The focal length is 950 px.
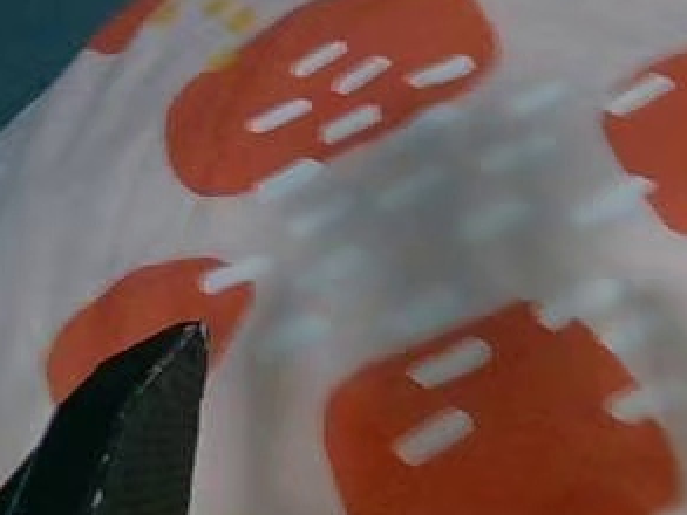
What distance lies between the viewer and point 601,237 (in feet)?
0.572

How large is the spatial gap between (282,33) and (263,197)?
0.167 ft

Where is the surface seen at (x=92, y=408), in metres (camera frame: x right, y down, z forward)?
(-0.023, 0.014, 0.090)

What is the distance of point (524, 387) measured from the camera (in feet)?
0.559

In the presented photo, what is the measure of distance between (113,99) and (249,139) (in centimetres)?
5.0

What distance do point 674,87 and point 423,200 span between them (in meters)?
0.056

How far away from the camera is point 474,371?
0.175 metres

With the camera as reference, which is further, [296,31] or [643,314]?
[296,31]

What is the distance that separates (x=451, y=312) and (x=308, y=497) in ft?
0.141

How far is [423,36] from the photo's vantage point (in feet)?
0.717

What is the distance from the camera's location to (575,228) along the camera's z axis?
0.579ft

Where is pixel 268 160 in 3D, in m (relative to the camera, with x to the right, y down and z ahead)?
(-0.017, -0.022, 0.216)

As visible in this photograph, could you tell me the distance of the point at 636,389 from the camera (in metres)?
0.164

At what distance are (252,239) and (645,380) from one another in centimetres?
8.7

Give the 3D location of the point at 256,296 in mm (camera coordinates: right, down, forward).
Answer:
(-18, 8, 196)

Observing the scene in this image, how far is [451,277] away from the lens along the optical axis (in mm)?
182

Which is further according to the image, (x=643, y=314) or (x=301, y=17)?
(x=301, y=17)

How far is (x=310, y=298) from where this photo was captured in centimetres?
19.1

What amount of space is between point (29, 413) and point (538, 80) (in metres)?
0.131

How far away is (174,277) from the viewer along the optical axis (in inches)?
8.18
